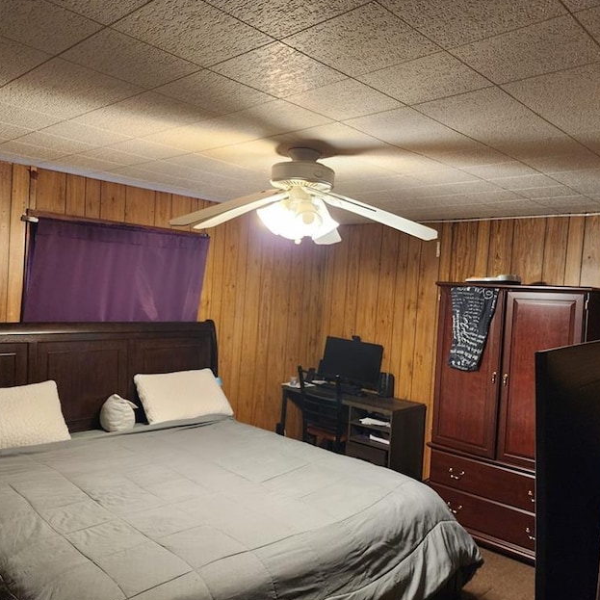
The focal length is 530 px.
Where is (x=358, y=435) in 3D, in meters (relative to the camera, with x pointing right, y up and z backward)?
(0.48, -1.11, -4.33)

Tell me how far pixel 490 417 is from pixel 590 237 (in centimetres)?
147

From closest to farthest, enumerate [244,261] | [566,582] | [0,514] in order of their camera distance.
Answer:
[566,582], [0,514], [244,261]

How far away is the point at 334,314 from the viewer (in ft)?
17.4

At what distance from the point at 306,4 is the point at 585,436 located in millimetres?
1101

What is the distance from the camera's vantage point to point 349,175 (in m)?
3.11

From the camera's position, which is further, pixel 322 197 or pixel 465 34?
pixel 322 197

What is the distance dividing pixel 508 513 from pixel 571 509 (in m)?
3.10

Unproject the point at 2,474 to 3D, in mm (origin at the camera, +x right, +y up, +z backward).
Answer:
(-1409, -826, -2509)

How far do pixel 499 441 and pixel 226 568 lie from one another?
2378 millimetres

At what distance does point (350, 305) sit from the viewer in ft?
17.0

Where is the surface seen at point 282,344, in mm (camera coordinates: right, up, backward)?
(-165, -423, -5057)

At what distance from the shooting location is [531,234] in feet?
13.2

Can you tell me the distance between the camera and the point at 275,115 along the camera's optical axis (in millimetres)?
2099

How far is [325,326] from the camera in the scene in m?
5.38

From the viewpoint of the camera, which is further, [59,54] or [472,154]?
[472,154]

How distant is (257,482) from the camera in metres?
2.58

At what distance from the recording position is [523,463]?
3.46 meters

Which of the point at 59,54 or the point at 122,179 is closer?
the point at 59,54

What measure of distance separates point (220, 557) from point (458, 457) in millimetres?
2363

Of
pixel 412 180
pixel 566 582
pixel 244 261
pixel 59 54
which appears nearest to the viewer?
pixel 566 582

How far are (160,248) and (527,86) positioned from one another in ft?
9.64

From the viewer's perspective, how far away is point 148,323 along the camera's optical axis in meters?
3.90
